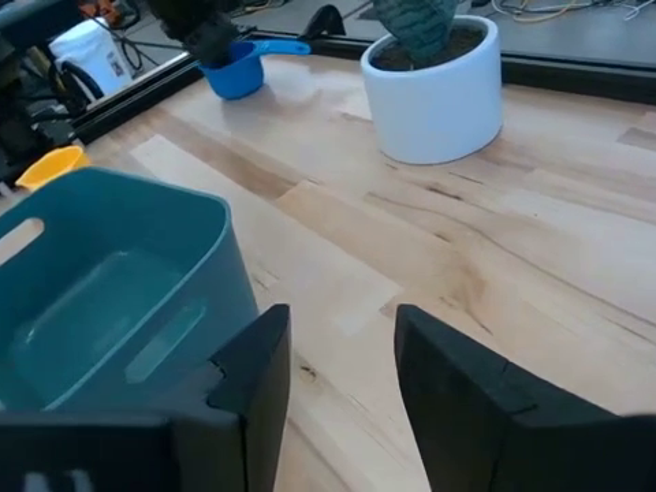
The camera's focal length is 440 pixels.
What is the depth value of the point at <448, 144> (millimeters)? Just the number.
336
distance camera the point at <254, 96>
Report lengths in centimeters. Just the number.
55.4
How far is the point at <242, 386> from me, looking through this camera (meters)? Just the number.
0.066
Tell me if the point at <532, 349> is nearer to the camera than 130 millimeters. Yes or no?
No
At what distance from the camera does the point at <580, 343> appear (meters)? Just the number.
0.214
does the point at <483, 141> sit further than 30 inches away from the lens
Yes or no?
No
